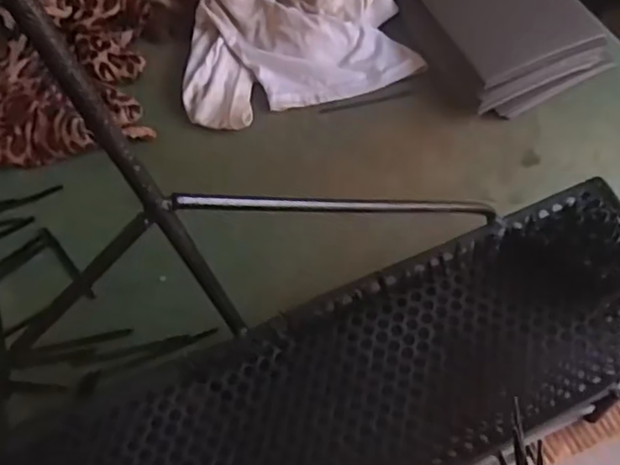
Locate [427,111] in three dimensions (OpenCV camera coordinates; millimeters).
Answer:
(121, -124, 621)

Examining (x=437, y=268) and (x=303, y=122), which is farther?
(x=303, y=122)

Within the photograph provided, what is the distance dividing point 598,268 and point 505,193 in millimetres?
176

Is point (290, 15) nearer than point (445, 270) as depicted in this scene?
No

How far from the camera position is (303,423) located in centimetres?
41.6

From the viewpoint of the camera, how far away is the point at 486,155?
1.941 ft

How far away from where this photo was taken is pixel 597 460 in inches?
39.34

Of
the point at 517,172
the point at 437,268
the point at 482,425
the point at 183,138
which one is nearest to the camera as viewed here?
the point at 482,425

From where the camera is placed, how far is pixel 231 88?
0.657 meters

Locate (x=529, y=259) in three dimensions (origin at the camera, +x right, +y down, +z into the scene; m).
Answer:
(0.165, 0.020, 0.445)

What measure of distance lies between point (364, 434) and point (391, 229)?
0.227 metres

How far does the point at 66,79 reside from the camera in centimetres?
22.8

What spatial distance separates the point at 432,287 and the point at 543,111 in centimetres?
28.2

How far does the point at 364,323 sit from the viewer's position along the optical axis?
43.7 centimetres

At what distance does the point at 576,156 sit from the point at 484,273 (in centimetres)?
22.6

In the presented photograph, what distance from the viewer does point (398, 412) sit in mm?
410

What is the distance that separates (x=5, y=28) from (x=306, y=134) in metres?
0.357

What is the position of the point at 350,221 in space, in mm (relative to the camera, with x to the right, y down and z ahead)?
(39, -10, 575)

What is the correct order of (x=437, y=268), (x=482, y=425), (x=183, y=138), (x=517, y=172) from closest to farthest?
(x=482, y=425), (x=437, y=268), (x=517, y=172), (x=183, y=138)

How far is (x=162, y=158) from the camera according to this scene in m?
0.632

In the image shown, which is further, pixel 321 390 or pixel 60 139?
pixel 60 139

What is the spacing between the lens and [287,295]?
0.551 m

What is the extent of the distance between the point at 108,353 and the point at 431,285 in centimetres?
28.1
